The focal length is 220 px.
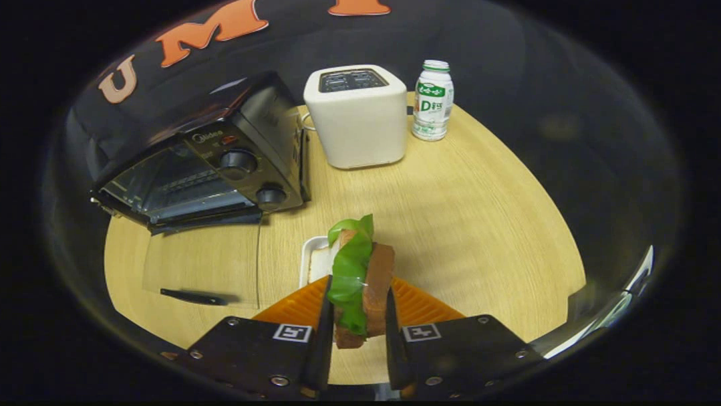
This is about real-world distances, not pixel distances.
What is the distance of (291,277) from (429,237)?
185 mm

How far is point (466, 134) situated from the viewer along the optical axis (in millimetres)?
358

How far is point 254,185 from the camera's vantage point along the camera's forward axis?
0.220 m

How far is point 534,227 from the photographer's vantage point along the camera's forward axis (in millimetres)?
242

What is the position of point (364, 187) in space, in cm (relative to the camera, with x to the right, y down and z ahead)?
(0.6, -2.5, 30.9)

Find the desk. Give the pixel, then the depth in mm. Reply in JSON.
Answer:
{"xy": [474, 237], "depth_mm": 252}

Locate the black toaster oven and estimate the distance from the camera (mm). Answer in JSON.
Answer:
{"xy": [207, 156], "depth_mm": 165}

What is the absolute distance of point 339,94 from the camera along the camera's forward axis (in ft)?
0.710

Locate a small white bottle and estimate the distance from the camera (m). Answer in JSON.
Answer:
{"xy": [432, 99], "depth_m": 0.291}

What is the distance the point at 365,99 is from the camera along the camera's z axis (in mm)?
221

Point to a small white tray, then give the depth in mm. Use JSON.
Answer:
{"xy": [313, 260], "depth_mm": 255}

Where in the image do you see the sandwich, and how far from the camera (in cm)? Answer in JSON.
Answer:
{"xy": [361, 283], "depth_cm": 11.1}

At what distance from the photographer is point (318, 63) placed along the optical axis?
1.435ft

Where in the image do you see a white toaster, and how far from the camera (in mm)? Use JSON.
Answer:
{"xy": [357, 116], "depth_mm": 243}

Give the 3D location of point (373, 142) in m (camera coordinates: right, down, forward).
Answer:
(0.018, -0.094, 0.284)

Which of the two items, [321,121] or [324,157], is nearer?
[321,121]

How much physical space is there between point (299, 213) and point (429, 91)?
11.26 inches

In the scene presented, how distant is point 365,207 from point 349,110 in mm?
143

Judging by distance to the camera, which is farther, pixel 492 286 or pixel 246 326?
pixel 492 286

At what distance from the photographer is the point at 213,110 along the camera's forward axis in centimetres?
14.9

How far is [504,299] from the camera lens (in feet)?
0.663

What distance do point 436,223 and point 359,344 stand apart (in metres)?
0.201
